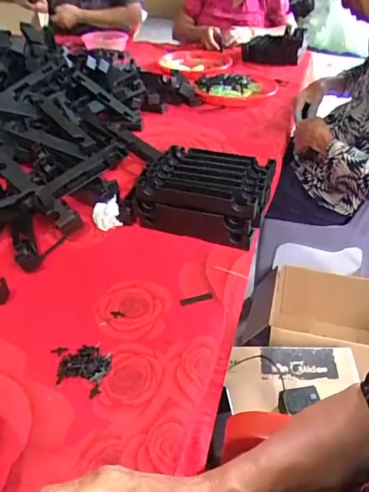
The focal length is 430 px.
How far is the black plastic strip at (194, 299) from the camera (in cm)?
60.7
